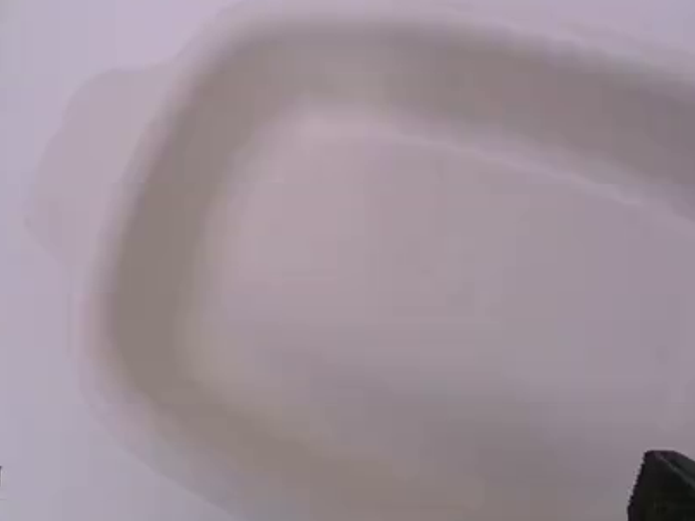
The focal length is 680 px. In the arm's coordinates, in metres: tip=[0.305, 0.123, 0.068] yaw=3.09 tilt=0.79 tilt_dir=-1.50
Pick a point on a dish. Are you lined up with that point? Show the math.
Dish: pixel (448, 293)
Where the gripper would land if lowered straight down: (364, 485)
Offset right in the picture ≈ 0.027 m
Offset up in the picture ≈ 0.054 m
Picture right, in the arm's axes = (cos(yaw), sin(yaw)) = (cos(3.09), sin(3.09)) = (-0.999, 0.052)
Picture up, in the arm's axes = (-sin(yaw), cos(yaw)) = (-0.052, -0.999)
Move = offset right * picture right + offset up * picture up = 0.027 * (-0.999, 0.052) + 0.054 * (-0.052, -0.999) = (-0.030, -0.053) m
Target = tip + move = (0.305, 0.123) + (-0.030, -0.053) = (0.275, 0.070) m
Distance to move = sqrt((-0.030)^2 + (-0.053)^2) = 0.061 m
Lined up (within 0.02 m)? 0.061 >= 0.02, so no
